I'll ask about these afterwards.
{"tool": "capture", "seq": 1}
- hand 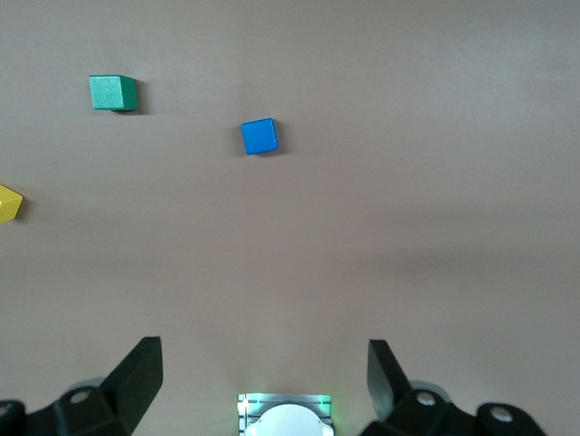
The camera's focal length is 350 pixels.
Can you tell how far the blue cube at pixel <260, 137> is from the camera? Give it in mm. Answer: 549 millimetres
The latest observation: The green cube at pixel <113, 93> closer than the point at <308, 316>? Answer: yes
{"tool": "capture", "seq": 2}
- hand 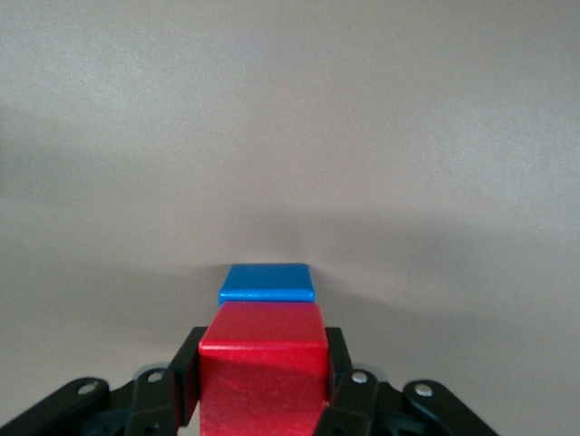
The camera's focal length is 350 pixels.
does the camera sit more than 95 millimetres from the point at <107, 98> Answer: yes
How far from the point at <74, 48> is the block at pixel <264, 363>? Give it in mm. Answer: 199 millimetres
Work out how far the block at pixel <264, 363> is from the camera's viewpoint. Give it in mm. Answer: 131 millimetres
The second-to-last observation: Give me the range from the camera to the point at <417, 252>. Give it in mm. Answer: 641 millimetres
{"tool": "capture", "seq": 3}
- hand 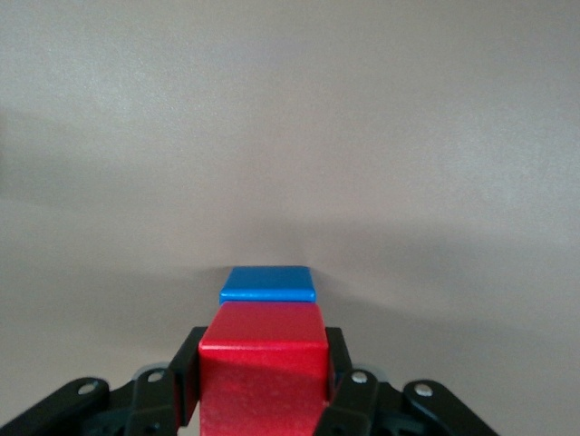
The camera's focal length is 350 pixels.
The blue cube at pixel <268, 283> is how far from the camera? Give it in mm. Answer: 186 millimetres
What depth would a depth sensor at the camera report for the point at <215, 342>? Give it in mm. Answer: 133 millimetres
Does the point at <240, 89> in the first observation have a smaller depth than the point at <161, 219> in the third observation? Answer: no
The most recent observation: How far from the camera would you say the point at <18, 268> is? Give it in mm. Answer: 216 millimetres
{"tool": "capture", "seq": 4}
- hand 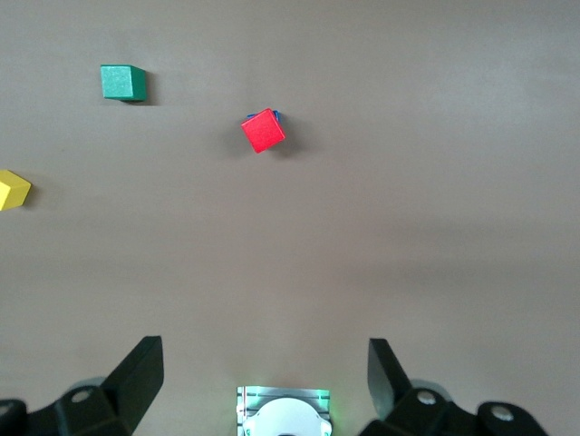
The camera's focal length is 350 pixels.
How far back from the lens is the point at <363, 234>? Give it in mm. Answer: 642 millimetres
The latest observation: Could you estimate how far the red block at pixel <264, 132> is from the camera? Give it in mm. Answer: 515 millimetres
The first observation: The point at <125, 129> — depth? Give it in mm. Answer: 590 millimetres
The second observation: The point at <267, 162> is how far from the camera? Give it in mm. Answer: 210 millimetres
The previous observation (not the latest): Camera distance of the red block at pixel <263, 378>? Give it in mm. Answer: 133 millimetres
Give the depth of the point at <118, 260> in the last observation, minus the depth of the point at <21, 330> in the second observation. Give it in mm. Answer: 441 millimetres
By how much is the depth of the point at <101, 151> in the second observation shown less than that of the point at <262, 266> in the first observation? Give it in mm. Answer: 445 millimetres
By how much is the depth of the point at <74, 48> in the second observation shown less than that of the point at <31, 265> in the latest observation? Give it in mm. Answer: 473 millimetres
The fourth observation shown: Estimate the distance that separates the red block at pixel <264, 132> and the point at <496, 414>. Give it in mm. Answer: 467 millimetres
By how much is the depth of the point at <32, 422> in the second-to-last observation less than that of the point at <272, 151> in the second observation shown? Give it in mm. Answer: 116 millimetres
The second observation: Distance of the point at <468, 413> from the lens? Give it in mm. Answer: 98 millimetres
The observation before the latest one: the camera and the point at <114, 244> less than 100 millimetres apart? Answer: no
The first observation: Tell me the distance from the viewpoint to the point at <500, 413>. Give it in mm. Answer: 96 millimetres
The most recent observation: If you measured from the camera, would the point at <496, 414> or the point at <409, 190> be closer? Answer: the point at <496, 414>
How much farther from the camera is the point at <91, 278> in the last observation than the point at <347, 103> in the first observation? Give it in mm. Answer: 97 millimetres
